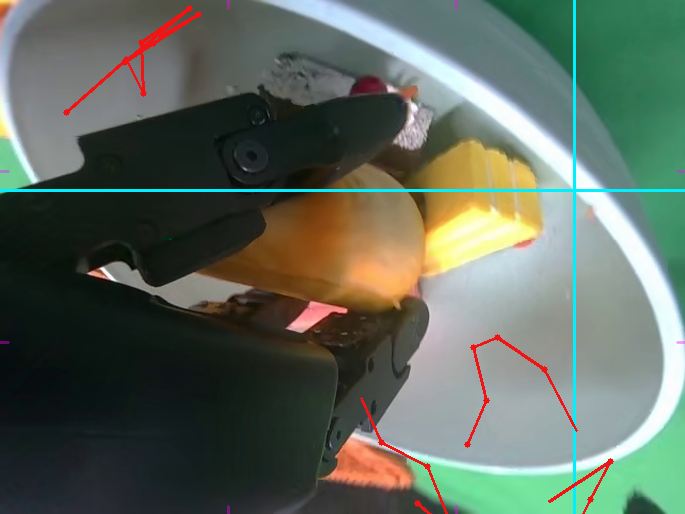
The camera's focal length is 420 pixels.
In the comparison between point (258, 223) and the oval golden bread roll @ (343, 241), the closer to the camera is point (258, 223).
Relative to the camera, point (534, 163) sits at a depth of 14.6 cm.
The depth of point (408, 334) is 12.2 cm.
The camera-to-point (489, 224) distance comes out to 13.1 cm.
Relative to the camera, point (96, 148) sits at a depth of 6.6 cm.
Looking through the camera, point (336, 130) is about 8.9 cm away.
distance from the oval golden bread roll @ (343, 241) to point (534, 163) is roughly 7.9 cm
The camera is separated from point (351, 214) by 11.6 cm.
